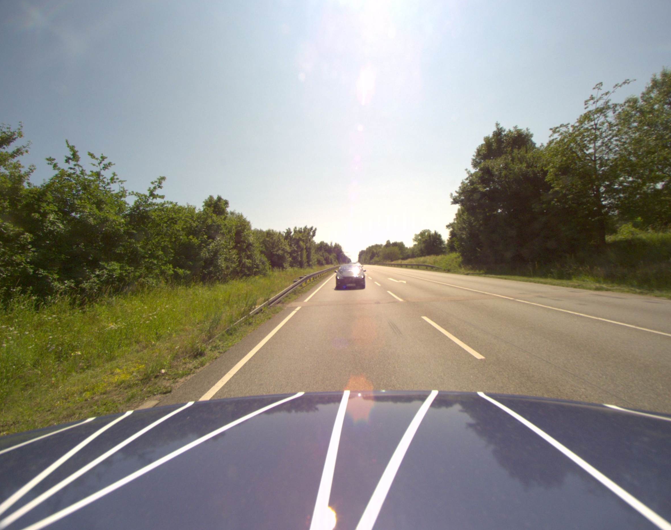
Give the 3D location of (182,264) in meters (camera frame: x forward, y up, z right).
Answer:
(12.54, 0.02, -7.13)

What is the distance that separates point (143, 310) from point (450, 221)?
191 feet

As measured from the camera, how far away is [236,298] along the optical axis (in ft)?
39.8

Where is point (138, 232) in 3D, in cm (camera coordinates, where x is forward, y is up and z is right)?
(953, 116, -693)

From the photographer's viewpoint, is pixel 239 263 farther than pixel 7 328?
Yes

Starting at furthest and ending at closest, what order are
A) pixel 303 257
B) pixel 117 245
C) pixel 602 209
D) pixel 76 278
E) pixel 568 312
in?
pixel 303 257, pixel 602 209, pixel 117 245, pixel 76 278, pixel 568 312

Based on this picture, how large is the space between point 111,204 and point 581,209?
2244cm

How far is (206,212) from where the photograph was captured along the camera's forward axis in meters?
14.0

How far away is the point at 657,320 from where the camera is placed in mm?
5762

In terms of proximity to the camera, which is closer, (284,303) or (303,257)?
(284,303)

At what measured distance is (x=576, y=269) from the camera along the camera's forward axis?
14.0 m

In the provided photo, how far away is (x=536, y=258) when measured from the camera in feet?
61.8

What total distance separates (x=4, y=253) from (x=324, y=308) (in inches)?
307

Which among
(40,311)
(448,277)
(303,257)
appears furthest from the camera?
(303,257)

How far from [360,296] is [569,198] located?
47.1 feet

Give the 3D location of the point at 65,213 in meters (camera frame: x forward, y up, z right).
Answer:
(7.95, 1.49, -7.85)

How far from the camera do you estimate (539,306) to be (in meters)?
7.83

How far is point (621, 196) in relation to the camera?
46.3ft

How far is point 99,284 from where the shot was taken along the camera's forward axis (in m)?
7.09

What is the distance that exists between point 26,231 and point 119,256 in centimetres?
196

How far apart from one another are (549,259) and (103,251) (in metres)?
24.6

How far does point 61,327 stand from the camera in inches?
236

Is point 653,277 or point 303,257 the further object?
point 303,257
